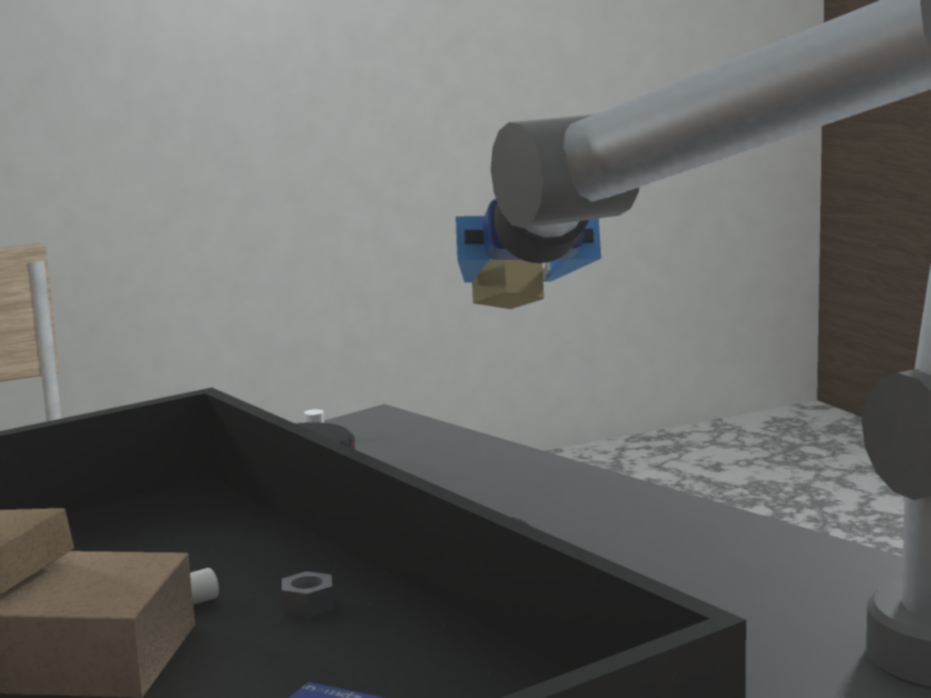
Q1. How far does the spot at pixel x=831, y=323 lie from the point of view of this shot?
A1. I'd estimate 14.7 feet.

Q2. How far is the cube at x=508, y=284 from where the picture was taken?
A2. Looks like 4.1 feet.

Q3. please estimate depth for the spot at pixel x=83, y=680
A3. About 2.8 feet.

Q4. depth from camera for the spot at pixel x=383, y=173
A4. Roughly 12.6 feet from the viewpoint.

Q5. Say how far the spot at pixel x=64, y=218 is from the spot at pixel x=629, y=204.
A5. 8.9 feet

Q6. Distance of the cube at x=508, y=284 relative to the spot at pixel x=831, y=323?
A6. Close to 11.1 feet.

